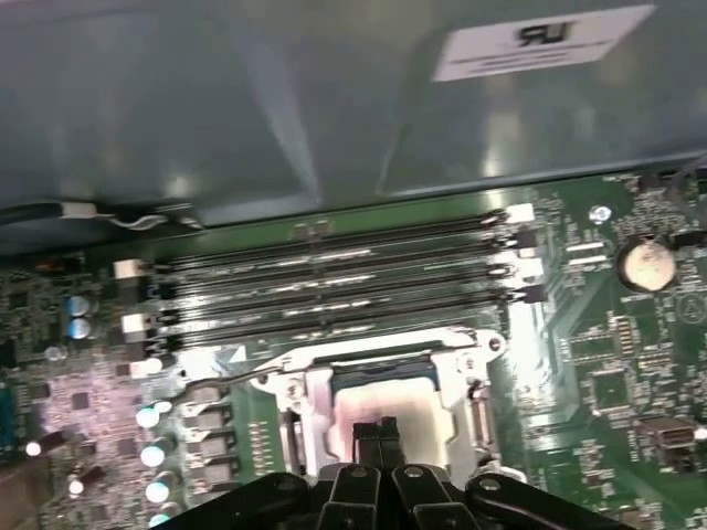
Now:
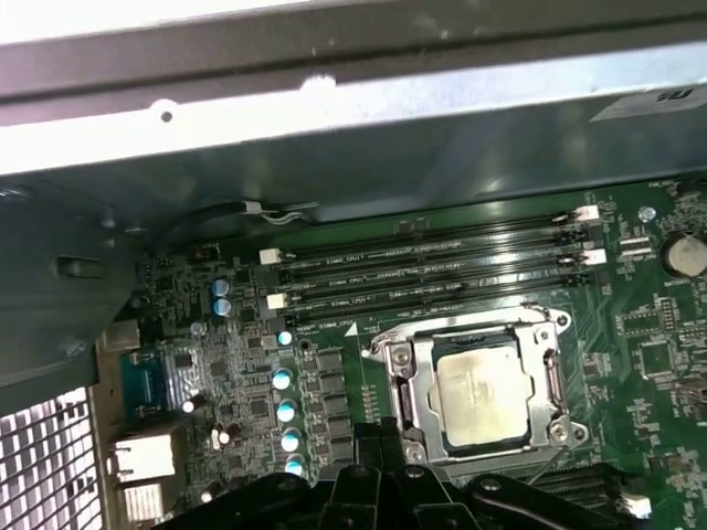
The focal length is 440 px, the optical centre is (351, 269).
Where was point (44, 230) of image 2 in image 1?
out of view
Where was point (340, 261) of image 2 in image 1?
[225, 272]
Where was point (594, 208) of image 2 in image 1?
[530, 206]
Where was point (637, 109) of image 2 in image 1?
[502, 62]
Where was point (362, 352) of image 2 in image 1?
[251, 382]
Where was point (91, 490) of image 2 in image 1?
out of view
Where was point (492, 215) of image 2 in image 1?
[408, 217]
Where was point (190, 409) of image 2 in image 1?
[36, 449]
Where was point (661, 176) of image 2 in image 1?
[618, 167]
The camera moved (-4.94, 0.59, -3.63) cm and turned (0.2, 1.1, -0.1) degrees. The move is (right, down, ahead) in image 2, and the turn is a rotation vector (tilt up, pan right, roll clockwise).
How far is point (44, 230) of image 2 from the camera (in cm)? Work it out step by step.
Same point in image 1: out of view, so can't triangulate
Estimated depth ≈ 11.4 cm
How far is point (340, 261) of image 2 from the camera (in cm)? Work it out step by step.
Same point in image 1: (225, 272)
Lens distortion: small
With the camera's turn undone = (225, 272) rotated by (-0.2, -1.1, 0.1) degrees = (216, 273)
Shift in x = 216 - 340 = -124 px
Pixels from centre = 216 - 351 = -135 px
Depth = (focal length * move right - pixels from centre * move ahead) / shift = (440 * (-4.94) - (-135) * (-3.63)) / (-124) = (-2173.6 - 490.05) / (-124) = -2663.65 / (-124) = 21.5 cm
